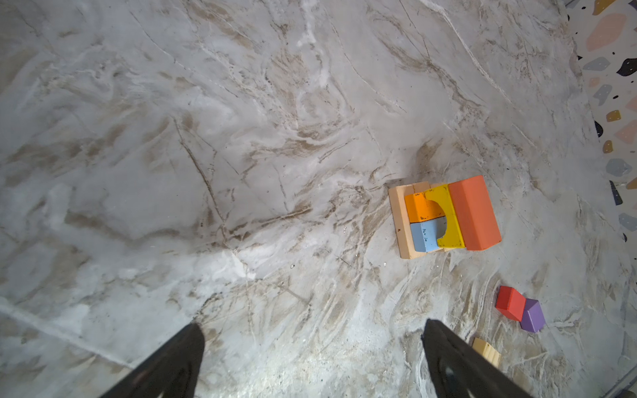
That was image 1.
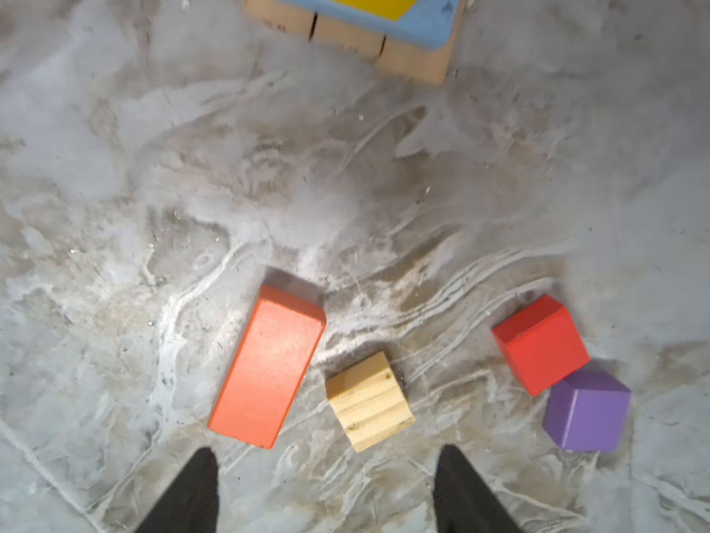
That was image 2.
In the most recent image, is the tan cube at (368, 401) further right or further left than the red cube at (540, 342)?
left
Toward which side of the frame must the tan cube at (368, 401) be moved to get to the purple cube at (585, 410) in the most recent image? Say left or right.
right
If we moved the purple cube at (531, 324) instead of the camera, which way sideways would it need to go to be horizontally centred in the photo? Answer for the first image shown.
left
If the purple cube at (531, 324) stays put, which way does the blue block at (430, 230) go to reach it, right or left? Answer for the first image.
right
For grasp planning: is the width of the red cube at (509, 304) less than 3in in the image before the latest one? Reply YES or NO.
YES
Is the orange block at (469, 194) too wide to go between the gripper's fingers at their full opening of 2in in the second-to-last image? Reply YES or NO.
NO
